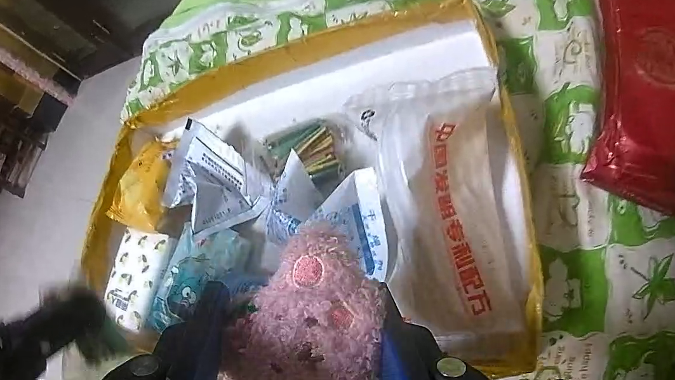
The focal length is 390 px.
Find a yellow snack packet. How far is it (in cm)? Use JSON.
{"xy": [138, 208], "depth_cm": 26.3}
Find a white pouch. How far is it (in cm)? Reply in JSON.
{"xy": [449, 279], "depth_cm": 14.4}
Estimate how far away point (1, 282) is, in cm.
193.4
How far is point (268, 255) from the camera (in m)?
0.229
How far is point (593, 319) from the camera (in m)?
0.119
